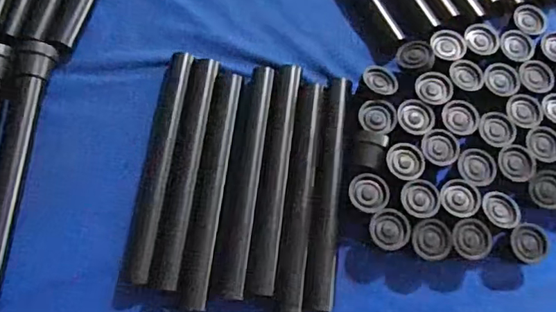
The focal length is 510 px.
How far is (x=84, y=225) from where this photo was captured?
17.43 inches

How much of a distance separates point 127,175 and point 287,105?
162mm

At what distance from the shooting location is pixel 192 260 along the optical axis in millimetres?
432

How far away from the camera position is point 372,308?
17.51 inches

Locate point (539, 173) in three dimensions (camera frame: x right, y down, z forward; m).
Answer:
(0.239, 0.016, 0.472)

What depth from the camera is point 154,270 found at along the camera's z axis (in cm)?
42.8

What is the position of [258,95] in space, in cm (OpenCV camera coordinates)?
(-1.8, -5.8, 49.1)

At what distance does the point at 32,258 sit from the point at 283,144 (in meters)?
0.239

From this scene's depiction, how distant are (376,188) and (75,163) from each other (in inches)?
10.66

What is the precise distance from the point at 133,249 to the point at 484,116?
34.6cm

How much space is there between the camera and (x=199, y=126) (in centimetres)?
47.3

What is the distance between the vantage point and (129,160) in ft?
1.536

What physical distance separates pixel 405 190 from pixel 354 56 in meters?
0.147

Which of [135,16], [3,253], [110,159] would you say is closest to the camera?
[3,253]

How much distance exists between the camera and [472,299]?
0.453 metres

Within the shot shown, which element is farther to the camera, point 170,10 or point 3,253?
point 170,10

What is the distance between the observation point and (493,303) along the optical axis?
1.501ft

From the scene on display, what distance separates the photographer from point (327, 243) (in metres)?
0.448

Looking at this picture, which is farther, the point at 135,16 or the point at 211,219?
the point at 135,16

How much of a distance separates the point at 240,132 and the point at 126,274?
0.161 m

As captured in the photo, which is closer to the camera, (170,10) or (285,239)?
(285,239)

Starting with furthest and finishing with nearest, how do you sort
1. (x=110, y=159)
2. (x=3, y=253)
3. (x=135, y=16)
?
1. (x=135, y=16)
2. (x=110, y=159)
3. (x=3, y=253)

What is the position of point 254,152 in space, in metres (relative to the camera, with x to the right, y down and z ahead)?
(-0.021, -0.003, 0.471)
